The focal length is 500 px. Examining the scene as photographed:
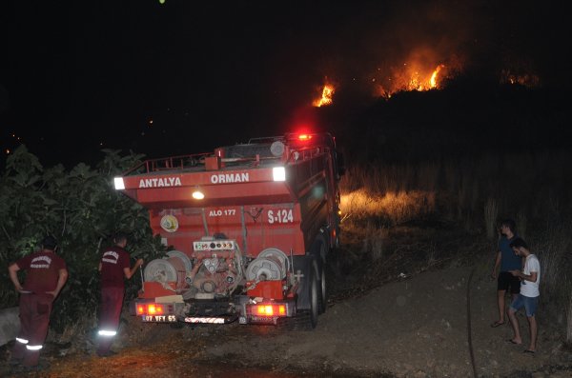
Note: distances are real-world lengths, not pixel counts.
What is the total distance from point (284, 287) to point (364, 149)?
2901cm

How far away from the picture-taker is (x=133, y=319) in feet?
24.3

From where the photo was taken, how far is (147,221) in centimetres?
760

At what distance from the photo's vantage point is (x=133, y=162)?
8.09 m

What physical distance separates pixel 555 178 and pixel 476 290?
1278 centimetres

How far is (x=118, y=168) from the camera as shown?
820cm

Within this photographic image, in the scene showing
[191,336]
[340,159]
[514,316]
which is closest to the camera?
[514,316]

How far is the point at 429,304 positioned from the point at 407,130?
31628 millimetres

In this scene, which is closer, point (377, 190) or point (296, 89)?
point (377, 190)

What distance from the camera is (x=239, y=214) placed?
22.4 feet

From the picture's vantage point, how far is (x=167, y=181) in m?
6.38

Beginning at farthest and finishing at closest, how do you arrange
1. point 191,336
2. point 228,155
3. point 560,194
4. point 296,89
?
point 296,89 > point 560,194 > point 228,155 > point 191,336

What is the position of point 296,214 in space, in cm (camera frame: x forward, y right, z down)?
(667, 15, 34)

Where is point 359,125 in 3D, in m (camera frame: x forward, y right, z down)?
(39.88, 5.84, -5.05)

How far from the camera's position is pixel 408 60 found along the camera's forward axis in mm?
49906

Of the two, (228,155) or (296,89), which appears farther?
(296,89)

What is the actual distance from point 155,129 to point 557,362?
54117mm

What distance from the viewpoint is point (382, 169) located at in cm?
2283

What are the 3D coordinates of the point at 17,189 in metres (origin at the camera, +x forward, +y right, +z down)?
(6.88, -3.66, 0.00)

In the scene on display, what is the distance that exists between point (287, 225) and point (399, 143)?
97.3 ft

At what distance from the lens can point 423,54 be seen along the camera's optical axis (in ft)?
162

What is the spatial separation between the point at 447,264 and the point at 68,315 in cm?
623

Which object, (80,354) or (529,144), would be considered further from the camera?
(529,144)
